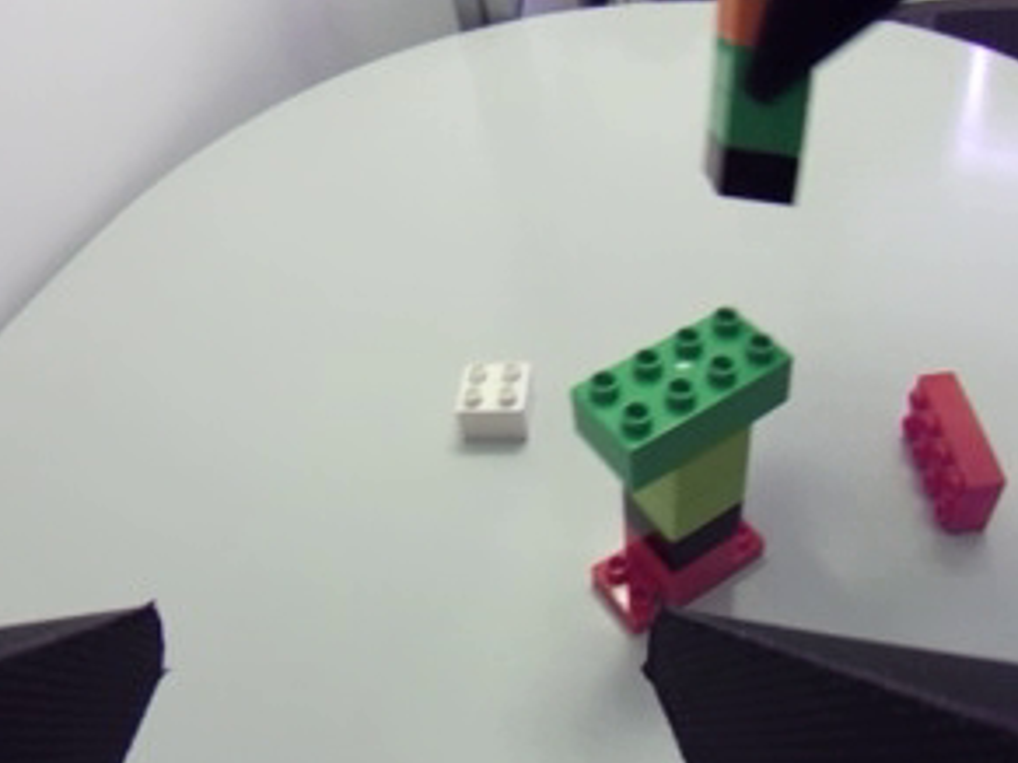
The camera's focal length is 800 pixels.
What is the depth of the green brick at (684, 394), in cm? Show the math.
Physical span ~ 3.5 cm
Edge pixels: (654, 343), (714, 446)
Apparent span = sqrt((714 - 654)**2 + (446 - 343)**2) = 119 px
Distance = focal length * physical span / apparent span = 800 * 3.5 / 119 = 23.5 cm
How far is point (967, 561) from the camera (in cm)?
25.4
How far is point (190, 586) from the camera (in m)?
0.345
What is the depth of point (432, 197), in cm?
53.7
